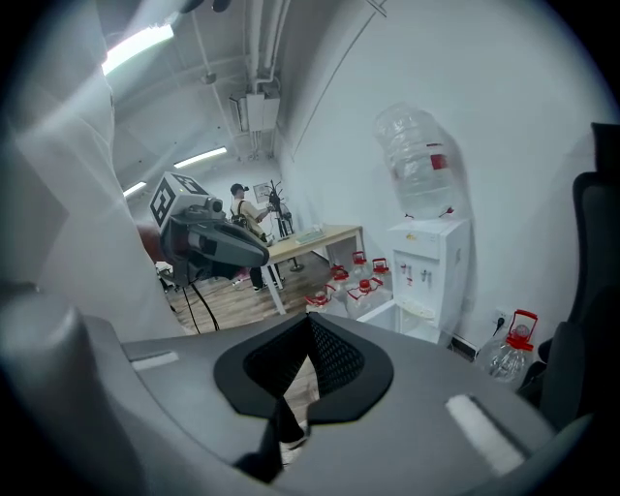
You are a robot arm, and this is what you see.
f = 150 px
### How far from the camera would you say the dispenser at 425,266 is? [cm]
The dispenser at 425,266 sits about 51.8 cm away.

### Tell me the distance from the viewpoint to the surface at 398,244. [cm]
The surface at 398,244 sits about 61.9 cm away.

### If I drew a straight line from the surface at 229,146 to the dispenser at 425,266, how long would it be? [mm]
~4713 mm

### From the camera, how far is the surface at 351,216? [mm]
Looks like 1477 mm.

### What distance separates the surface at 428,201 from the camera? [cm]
The depth is 47.9 cm.

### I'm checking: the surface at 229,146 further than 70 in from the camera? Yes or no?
yes

